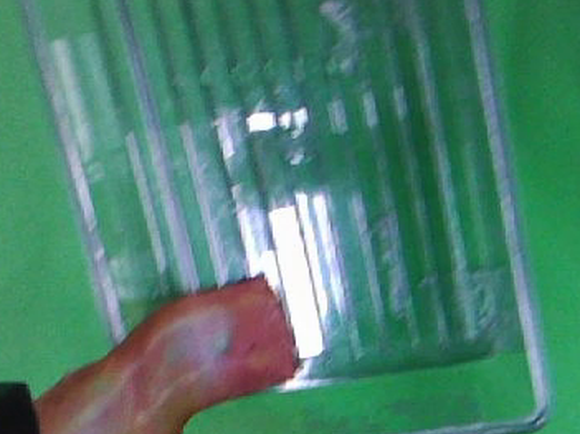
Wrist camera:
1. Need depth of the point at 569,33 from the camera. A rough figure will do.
275 millimetres.
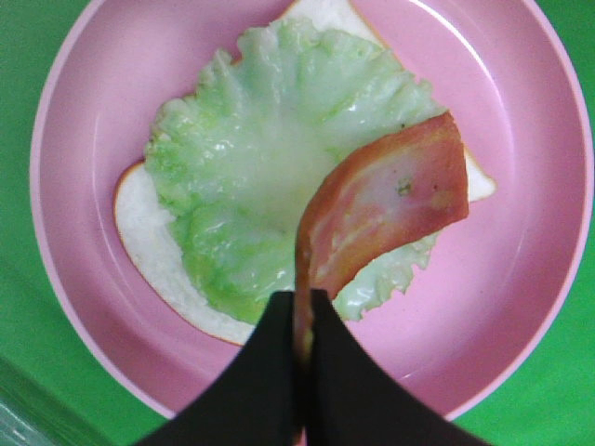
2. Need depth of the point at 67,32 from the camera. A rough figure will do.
191 millimetres.
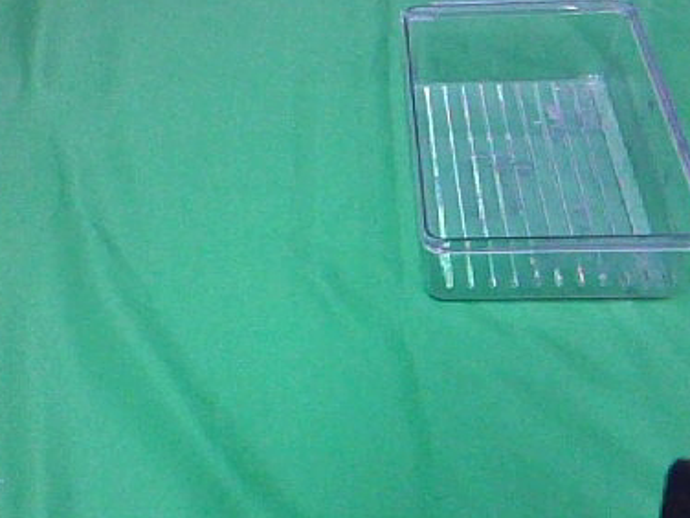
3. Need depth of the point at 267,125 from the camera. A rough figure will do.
545 millimetres.
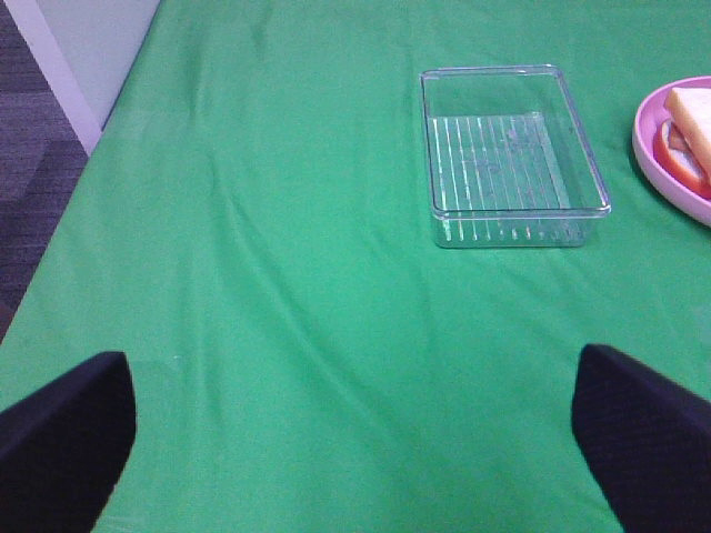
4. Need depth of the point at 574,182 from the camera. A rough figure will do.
481 millimetres.
